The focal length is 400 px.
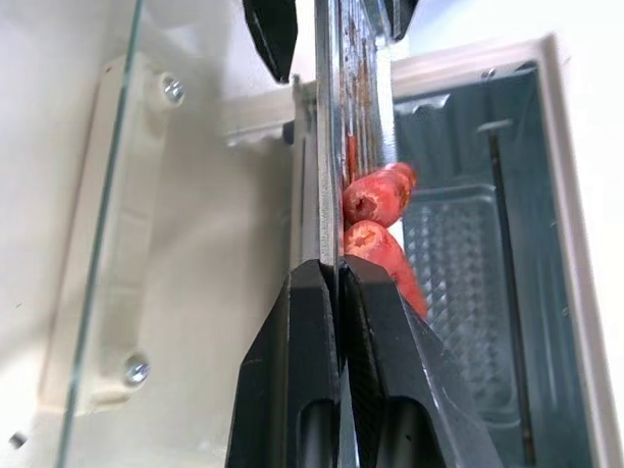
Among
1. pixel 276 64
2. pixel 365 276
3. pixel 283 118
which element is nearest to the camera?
pixel 365 276

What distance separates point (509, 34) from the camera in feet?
0.826

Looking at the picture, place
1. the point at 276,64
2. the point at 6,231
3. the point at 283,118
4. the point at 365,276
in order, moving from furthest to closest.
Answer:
the point at 283,118 > the point at 276,64 > the point at 6,231 > the point at 365,276

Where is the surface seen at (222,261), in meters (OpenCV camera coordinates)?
(-0.057, 0.018, 0.256)

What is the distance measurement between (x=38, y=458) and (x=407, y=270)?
0.464 feet

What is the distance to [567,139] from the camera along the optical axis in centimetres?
22.2

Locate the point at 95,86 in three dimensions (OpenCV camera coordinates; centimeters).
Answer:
(-9.7, -6.6, 17.7)

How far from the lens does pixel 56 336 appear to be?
14.7 cm

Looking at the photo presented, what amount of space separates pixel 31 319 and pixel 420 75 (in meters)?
0.257

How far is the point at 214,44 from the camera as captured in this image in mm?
277

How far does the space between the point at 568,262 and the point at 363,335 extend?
0.635 feet

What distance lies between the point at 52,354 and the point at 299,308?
0.123 meters

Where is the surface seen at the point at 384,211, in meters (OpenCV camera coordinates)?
(0.023, -0.007, 0.127)

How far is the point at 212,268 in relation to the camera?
0.805ft

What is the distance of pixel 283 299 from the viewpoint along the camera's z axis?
7.6 centimetres

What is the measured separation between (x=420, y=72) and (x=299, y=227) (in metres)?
0.134

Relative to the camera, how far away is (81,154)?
166mm

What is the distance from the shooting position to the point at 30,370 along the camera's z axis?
137 mm

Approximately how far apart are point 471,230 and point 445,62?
0.197 metres

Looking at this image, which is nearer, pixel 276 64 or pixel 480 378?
pixel 276 64

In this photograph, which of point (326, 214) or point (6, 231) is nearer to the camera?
point (326, 214)

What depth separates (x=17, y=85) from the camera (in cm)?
14.7
